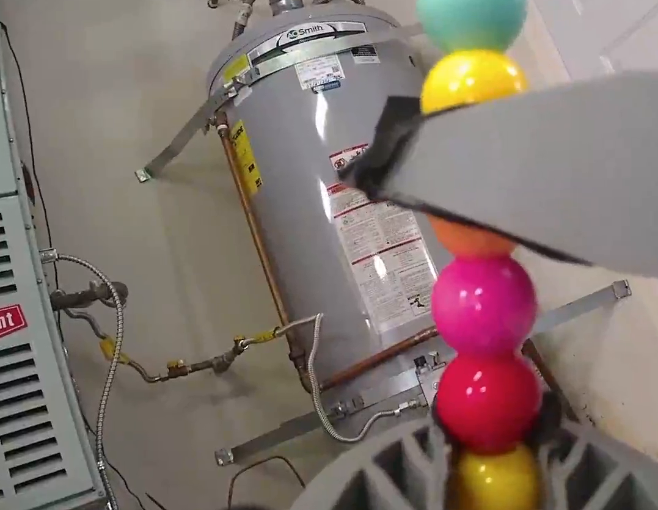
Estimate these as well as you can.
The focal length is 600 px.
What's the depth of the marker at (x=484, y=303) in this frame?
About 9 centimetres from the camera.

Judging from the image, how far is the surface at (x=24, y=280) from the marker at (x=484, y=303)?
Straight line: 107 centimetres.

Which is the closer of the two, the surface at (x=481, y=115) or the surface at (x=331, y=48)?
Pretty sure it's the surface at (x=481, y=115).

